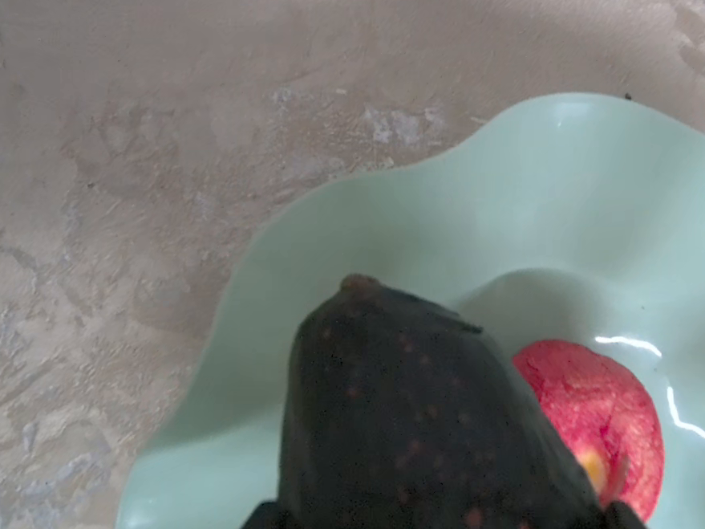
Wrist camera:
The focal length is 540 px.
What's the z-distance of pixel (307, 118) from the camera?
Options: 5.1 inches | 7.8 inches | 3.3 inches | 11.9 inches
7.8 inches

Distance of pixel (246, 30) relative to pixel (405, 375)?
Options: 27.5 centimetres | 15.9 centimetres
15.9 centimetres

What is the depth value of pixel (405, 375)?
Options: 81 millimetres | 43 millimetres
81 millimetres

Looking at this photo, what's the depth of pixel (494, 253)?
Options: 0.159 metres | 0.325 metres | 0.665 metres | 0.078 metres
0.159 metres

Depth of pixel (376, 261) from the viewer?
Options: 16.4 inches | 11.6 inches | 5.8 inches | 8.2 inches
5.8 inches

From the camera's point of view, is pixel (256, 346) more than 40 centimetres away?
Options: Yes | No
No

